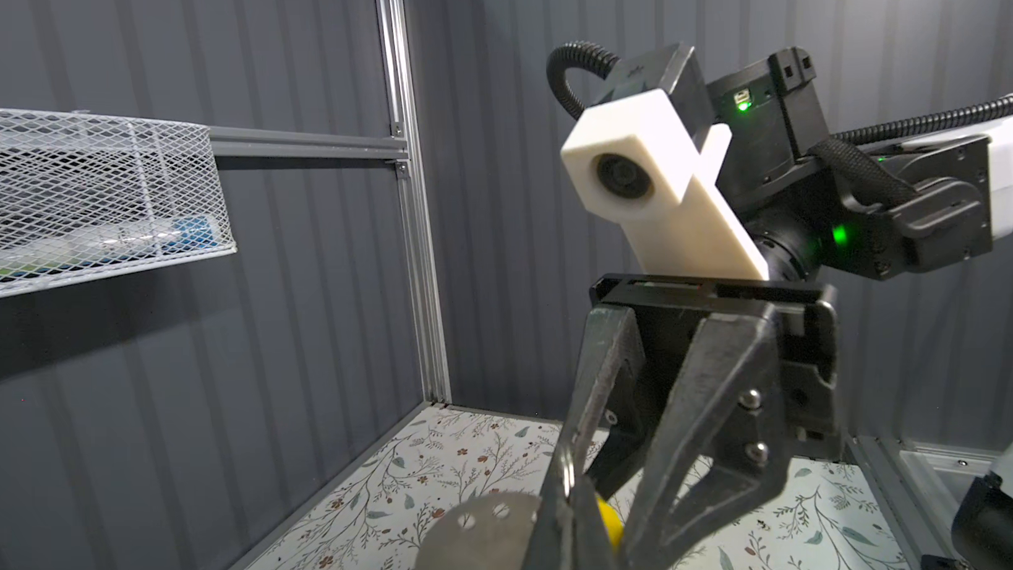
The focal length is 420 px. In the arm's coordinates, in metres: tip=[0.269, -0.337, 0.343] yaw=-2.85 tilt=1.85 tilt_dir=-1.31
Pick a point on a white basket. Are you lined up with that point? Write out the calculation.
White basket: at (98, 197)
Where the gripper would land, going straight down: below the image
Offset right in the image ≈ -0.342 m
Offset up in the image ≈ 0.241 m
Image right, in the arm's axes = (cos(yaw), sin(yaw)) = (cos(-2.85), sin(-2.85)) = (-0.958, -0.287)
Image up, in the arm's axes = (-sin(yaw), cos(yaw)) = (0.287, -0.958)
Move = offset right × image right + offset up × image up = -0.342 × (-0.958, -0.287) + 0.241 × (0.287, -0.958) = (0.397, -0.133) m
New position = tip + move = (0.269, -0.337) + (0.397, -0.133) = (0.666, -0.470) m
Distance to move = √(0.397² + (-0.133)²) = 0.419 m
Lined up (within 0.02 m)? 0.419 ≥ 0.02, so no
